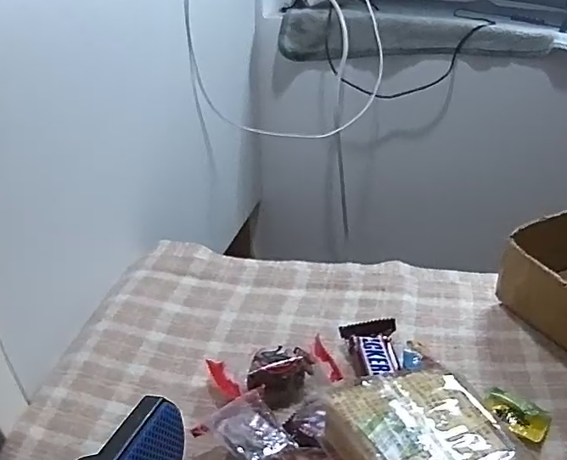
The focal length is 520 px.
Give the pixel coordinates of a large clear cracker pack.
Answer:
(429, 457)

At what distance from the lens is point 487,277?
0.450m

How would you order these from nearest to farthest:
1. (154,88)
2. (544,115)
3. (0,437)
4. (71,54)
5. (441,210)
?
(0,437)
(71,54)
(154,88)
(544,115)
(441,210)

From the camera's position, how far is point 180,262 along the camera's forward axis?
48.9cm

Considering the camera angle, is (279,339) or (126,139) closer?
(279,339)

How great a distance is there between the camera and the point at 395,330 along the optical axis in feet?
1.228

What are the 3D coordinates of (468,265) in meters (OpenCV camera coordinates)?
(0.327, 0.062, 0.880)

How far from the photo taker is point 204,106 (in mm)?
647

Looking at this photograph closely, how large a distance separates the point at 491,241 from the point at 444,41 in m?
0.355

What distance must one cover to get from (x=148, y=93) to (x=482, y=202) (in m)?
0.573

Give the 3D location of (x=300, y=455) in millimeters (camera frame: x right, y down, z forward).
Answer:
(5, 131, 286)

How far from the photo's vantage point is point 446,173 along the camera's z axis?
82.1 centimetres

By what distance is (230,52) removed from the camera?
2.321 ft

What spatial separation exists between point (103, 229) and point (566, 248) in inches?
16.82

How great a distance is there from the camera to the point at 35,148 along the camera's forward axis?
351 mm

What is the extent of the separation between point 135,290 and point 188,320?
0.222ft

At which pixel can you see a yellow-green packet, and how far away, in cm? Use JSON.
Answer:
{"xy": [519, 412], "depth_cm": 29.4}

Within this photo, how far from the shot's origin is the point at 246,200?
85.2 cm

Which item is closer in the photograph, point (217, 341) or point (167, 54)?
point (217, 341)
